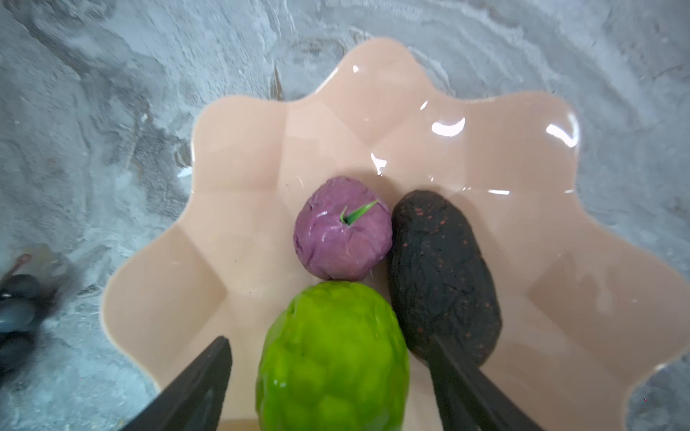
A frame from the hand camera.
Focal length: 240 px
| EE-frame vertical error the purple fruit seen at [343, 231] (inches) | 1.0 up |
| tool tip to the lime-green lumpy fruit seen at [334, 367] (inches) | 0.4 |
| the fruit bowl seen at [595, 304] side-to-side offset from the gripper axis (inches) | 5.3 to the right |
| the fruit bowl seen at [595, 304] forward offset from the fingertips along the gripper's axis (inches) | 1.0 |
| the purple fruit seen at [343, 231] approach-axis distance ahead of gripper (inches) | 1.6 |
